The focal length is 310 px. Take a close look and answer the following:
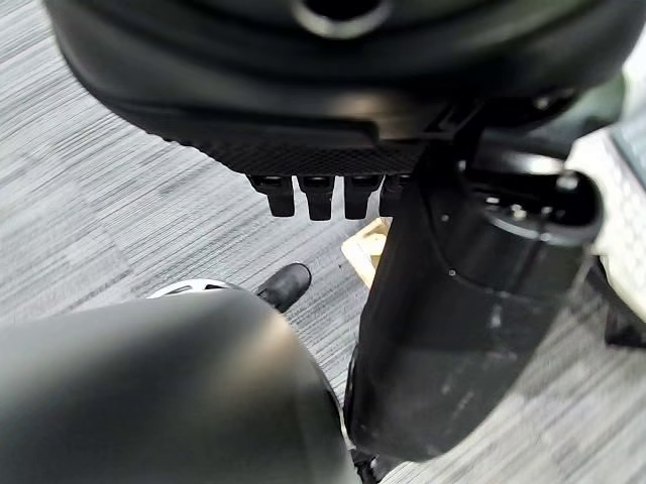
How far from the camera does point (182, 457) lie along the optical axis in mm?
58

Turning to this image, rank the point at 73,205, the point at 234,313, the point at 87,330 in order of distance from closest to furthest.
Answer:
the point at 87,330
the point at 234,313
the point at 73,205

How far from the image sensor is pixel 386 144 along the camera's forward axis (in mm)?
65

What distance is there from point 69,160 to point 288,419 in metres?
0.754

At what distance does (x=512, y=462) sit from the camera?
583mm

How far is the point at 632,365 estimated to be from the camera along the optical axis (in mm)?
630

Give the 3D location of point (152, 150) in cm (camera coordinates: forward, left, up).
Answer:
(60.6, 36.3, 20.2)

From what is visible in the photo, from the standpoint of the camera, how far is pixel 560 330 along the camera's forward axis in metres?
0.624

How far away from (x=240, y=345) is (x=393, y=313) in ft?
0.143

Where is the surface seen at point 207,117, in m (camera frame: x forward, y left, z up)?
(0.058, 0.025, 0.026)

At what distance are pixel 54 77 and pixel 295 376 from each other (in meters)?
0.855

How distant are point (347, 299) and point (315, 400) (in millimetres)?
517

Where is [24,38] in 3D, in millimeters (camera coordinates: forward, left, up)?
(612, 646, 442)

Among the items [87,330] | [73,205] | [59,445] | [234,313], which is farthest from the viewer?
[73,205]

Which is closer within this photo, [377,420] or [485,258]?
[485,258]

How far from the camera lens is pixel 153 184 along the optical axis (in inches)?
23.58

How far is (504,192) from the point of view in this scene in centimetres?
5.3

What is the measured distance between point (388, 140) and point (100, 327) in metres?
0.077

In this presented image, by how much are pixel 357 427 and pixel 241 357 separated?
0.040 m

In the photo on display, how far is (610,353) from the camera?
0.628 meters

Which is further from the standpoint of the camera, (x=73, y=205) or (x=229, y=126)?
(x=73, y=205)

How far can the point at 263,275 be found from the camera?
59.4 centimetres

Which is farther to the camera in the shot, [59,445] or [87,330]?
[87,330]
